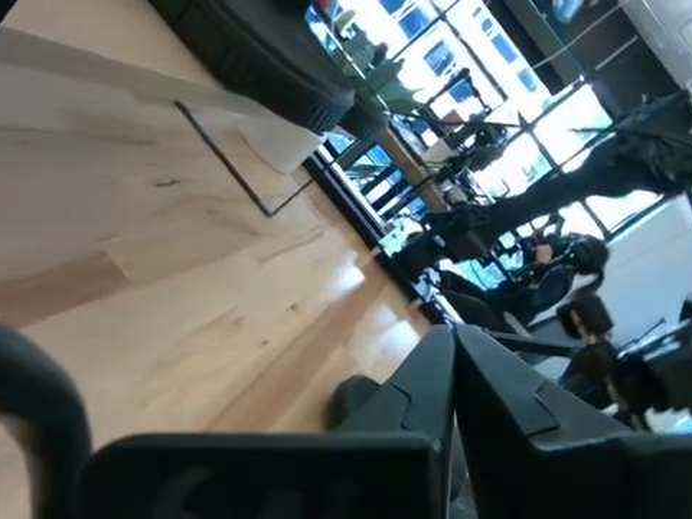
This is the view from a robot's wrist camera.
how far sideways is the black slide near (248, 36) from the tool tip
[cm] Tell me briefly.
That's 8.3 cm to the left.
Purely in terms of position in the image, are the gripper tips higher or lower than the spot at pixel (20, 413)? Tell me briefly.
The gripper tips are higher in the image.
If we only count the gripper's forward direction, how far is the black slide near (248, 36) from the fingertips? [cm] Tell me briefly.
Estimated 12.9 cm.
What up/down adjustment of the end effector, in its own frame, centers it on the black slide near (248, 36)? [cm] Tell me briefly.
I'd say 8.0 cm up.
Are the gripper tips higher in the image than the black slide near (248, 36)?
No.
